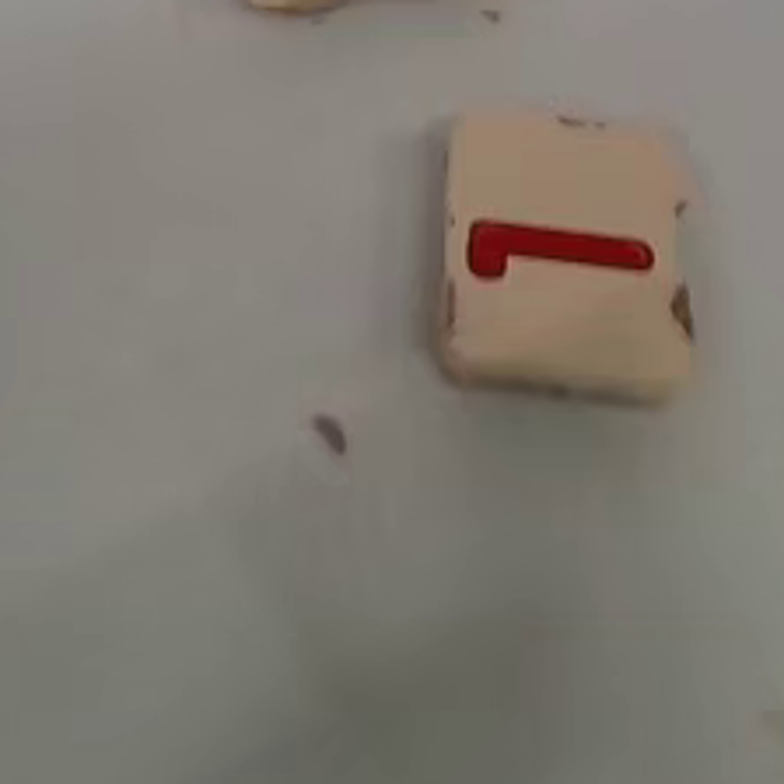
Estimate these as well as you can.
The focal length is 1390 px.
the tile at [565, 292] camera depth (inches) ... 6.1
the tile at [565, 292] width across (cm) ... 2.6
